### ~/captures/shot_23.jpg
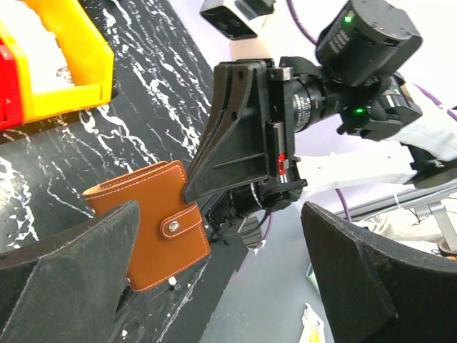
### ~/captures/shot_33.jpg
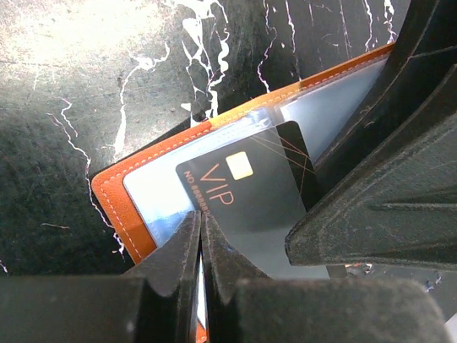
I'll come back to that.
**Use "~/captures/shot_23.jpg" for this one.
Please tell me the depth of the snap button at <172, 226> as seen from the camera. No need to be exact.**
The depth is 240 millimetres.

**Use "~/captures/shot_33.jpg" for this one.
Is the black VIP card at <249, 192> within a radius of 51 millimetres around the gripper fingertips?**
yes

